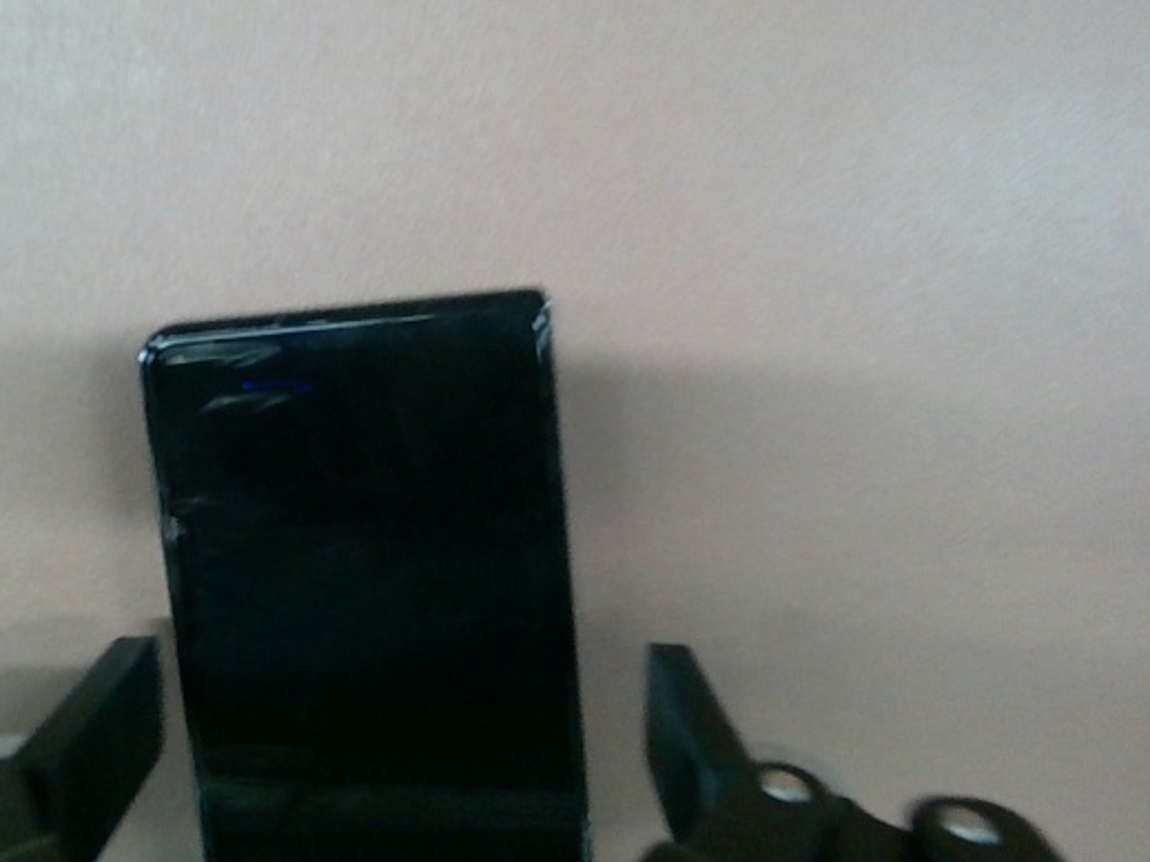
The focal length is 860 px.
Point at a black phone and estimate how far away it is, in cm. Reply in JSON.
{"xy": [355, 457], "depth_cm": 14.4}
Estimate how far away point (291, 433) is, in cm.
14.3
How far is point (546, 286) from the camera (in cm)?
16.1
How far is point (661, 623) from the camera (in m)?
0.174
